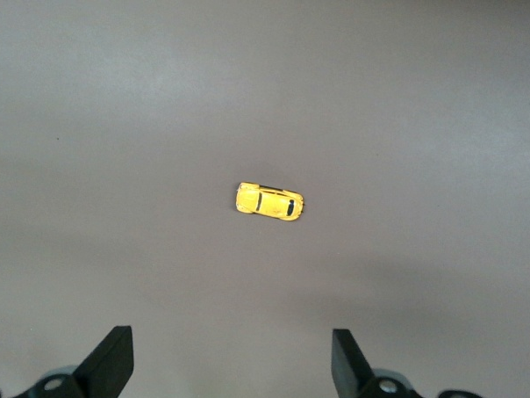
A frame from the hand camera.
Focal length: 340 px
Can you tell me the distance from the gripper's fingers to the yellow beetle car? 0.360 m
